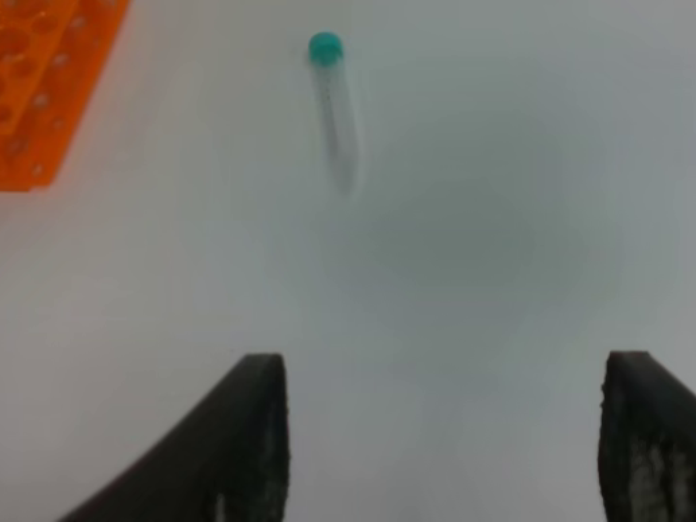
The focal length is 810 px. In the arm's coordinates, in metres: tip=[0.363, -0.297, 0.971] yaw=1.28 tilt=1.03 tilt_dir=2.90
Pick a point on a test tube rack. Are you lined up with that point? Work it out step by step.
Test tube rack: pixel (53, 27)
Going straight down, the gripper lands: below the picture
Gap right in the picture: about -0.207 m
Gap up in the picture: about 0.289 m
Picture right, in the arm's axes = (cos(yaw), sin(yaw)) = (cos(1.28), sin(1.28)) = (0.287, 0.958)
Picture up, in the arm's axes = (-sin(yaw), cos(yaw)) = (-0.958, 0.287)
Move = gap right * picture right + gap up * picture up = -0.207 * (0.287, 0.958) + 0.289 * (-0.958, 0.287) = (-0.336, -0.115) m
New position = tip + move = (0.363, -0.297) + (-0.336, -0.115) = (0.027, -0.412) m
Distance to move = sqrt((-0.336)^2 + (-0.115)^2) = 0.355 m
Lined up (within 0.02 m)? 0.355 >= 0.02, so no
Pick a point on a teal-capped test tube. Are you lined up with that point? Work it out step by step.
Teal-capped test tube: pixel (325, 47)
Going straight down, the gripper lands: below the picture
Gap right in the picture: about -0.070 m
Gap up in the picture: about 0.309 m
Picture right, in the arm's axes = (cos(yaw), sin(yaw)) = (cos(1.28), sin(1.28)) = (0.287, 0.958)
Picture up, in the arm's axes = (-sin(yaw), cos(yaw)) = (-0.958, 0.287)
Move = gap right * picture right + gap up * picture up = -0.070 * (0.287, 0.958) + 0.309 * (-0.958, 0.287) = (-0.316, 0.022) m
New position = tip + move = (0.363, -0.297) + (-0.316, 0.022) = (0.047, -0.275) m
Distance to move = sqrt((-0.316)^2 + 0.022^2) = 0.317 m
Lined up (within 0.02 m)? 0.317 >= 0.02, so no
